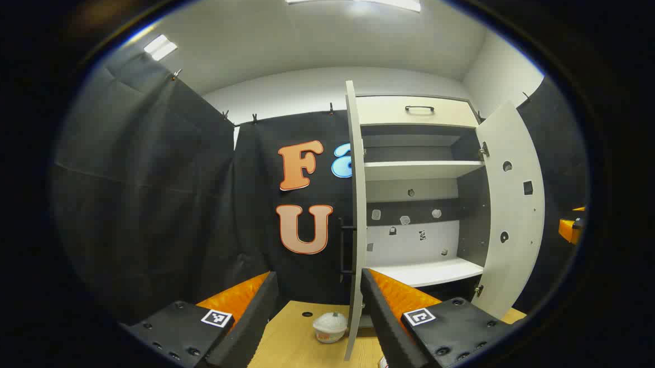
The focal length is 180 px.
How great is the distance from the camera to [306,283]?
88.9 cm

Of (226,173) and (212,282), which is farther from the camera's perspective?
(226,173)

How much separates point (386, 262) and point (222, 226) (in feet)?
2.89

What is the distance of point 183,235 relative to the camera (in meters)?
0.57

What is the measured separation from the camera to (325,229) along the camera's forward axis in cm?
91.8

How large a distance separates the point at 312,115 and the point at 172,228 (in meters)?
1.07

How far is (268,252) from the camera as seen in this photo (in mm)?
950

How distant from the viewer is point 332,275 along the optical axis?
878 mm

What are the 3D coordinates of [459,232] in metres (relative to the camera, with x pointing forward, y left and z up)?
(0.676, -0.657, -0.260)

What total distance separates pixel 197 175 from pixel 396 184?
96.7 centimetres

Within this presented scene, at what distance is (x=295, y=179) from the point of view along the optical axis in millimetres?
999

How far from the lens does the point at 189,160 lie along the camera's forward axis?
677mm

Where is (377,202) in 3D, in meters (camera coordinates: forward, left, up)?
(0.776, -0.228, -0.094)

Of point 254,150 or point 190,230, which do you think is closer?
point 190,230

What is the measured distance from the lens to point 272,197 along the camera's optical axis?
100.5cm

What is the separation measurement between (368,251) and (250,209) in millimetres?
715

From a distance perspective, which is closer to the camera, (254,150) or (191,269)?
(191,269)
